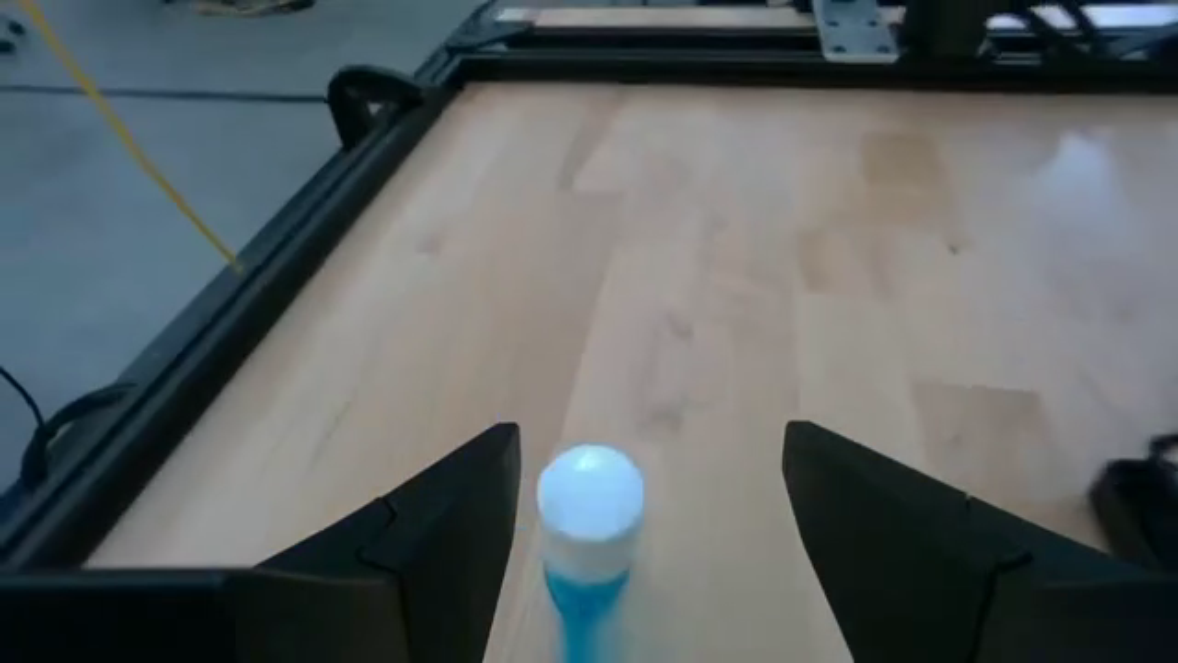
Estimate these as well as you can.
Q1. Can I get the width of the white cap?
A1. 0.020 m

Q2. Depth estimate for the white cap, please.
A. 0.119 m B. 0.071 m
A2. A

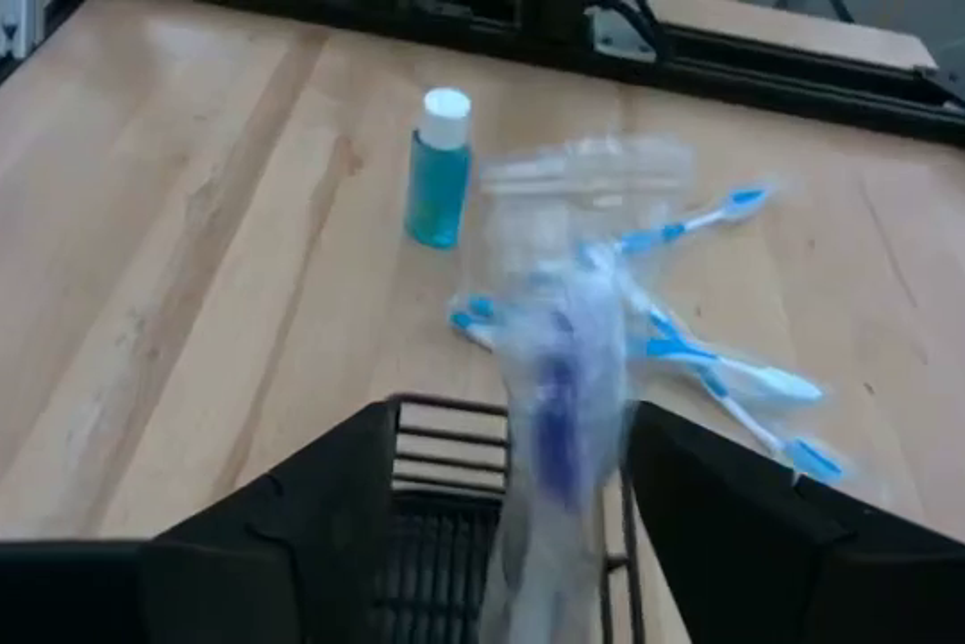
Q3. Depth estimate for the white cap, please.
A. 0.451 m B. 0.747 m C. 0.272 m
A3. C

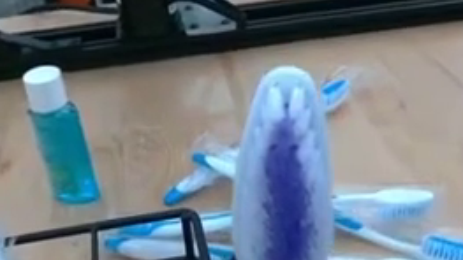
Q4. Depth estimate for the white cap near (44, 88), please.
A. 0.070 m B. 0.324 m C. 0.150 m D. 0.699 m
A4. B

